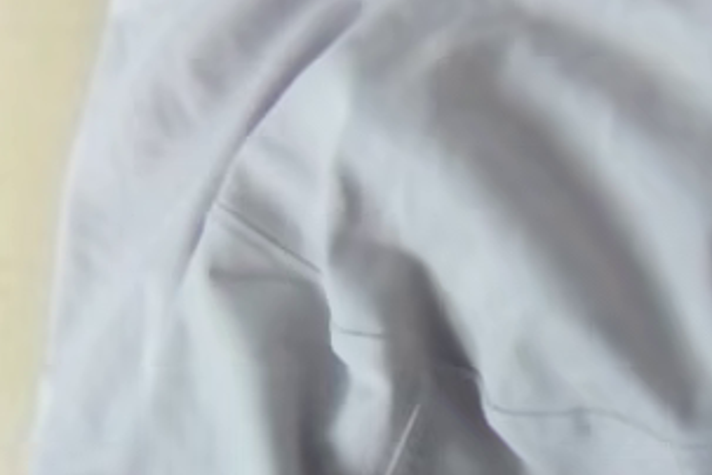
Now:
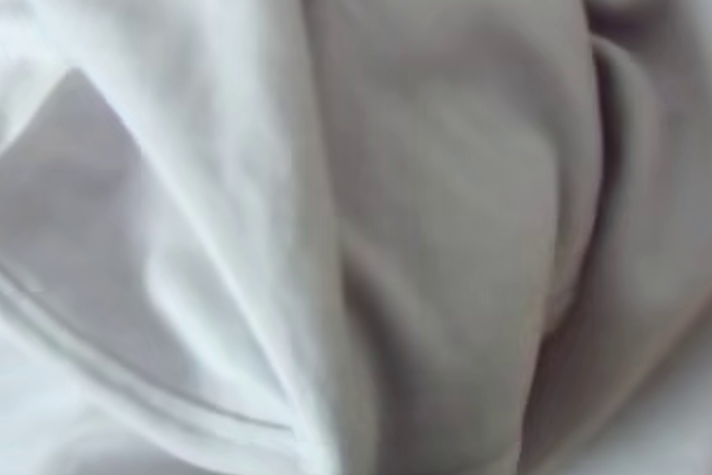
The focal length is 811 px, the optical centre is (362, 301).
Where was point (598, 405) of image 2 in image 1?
out of view
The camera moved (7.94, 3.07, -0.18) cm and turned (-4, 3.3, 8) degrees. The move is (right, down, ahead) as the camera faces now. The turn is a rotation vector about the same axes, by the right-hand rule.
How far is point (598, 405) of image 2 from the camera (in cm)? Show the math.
In image 1: out of view, so can't triangulate
Depth ~ 15.3 cm
